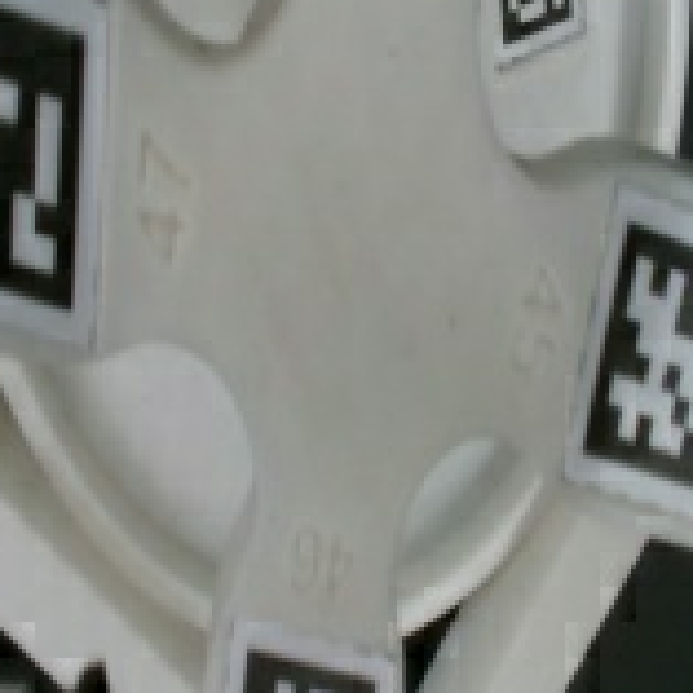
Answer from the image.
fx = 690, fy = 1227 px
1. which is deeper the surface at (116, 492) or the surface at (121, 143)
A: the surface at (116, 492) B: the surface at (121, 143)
A
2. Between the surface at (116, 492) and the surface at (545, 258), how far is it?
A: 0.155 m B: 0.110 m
A
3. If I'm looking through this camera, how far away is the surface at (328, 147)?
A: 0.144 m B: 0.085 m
B
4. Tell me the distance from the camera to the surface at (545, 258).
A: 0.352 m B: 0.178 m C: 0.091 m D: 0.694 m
C
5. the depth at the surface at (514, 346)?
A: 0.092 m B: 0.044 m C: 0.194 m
A
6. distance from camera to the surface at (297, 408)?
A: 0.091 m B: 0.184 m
A
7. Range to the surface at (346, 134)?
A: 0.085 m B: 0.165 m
A
